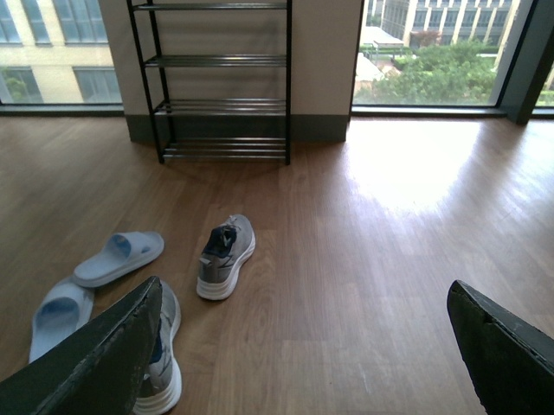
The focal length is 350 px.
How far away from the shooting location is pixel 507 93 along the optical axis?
5.597 feet

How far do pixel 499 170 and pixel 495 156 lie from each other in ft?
0.466

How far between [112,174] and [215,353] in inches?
32.78

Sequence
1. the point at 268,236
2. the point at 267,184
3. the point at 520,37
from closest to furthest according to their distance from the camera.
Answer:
the point at 268,236, the point at 267,184, the point at 520,37

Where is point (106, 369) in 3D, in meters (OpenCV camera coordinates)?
(-0.036, 0.033, 0.072)

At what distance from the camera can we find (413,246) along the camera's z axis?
882mm

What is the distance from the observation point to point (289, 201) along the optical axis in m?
1.052

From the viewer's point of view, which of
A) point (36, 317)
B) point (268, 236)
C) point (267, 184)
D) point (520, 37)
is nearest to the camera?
point (36, 317)

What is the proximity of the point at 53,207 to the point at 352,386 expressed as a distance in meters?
0.955

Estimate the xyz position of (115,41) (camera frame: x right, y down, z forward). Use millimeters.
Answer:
(-585, -615, 1236)

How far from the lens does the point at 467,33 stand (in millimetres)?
1595

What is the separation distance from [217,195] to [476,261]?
0.737 metres

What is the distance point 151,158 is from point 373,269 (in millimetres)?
932

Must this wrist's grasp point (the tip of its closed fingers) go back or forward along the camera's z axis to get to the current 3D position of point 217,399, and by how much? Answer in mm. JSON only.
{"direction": "forward", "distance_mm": 462}

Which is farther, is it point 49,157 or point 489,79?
point 489,79

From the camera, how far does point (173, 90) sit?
1304mm

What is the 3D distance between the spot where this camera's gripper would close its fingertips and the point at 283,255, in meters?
0.755

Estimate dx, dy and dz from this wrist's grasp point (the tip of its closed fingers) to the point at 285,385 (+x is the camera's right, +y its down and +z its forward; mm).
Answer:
(6, 273, 483)

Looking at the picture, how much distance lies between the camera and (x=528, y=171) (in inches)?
49.44

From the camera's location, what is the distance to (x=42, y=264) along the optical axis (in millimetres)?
814

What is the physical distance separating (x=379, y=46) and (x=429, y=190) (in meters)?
0.895

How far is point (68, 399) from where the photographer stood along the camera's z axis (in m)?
0.061

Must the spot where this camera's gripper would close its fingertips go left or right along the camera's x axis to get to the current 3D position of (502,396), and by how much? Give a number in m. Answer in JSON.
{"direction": "right", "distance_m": 0.044}

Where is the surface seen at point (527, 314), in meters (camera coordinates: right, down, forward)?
(0.516, 0.212, 0.704)

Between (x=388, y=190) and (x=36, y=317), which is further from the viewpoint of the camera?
(x=388, y=190)

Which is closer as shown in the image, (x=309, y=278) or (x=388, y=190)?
(x=309, y=278)

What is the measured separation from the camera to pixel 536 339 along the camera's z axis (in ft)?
0.241
